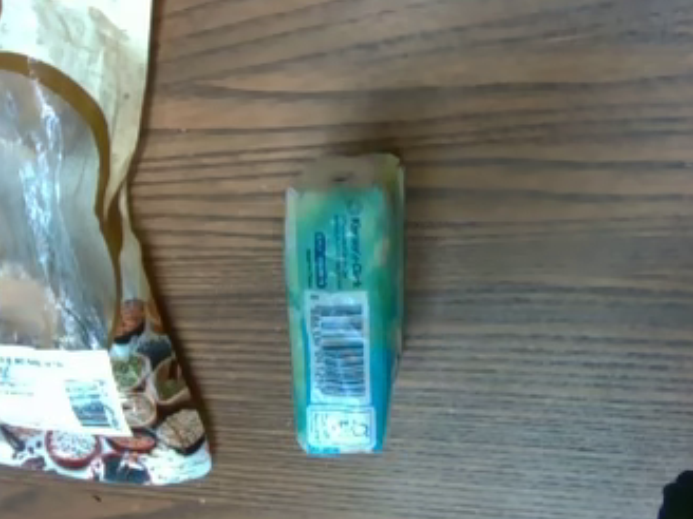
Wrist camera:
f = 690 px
The spot at column 96, row 87 is at a depth of 20.7 cm.
In this photo, of the slim teal box at pixel column 345, row 315 and the spot at column 267, row 216, the one closer to the camera is the slim teal box at pixel column 345, row 315.
The spot at column 360, row 89 is at a depth of 20.9 cm.
The 3D distance between the slim teal box at pixel column 345, row 315 and the spot at column 360, row 89 comes to 7.5 cm.
Seen from the camera, the spot at column 438, row 427 lies at a depth of 23.7 cm.
The Euclidean distance from the spot at column 503, row 182 to the spot at column 438, row 427 measures 8.8 cm.
The camera depth at the spot at column 558, row 380 is 22.0 cm.
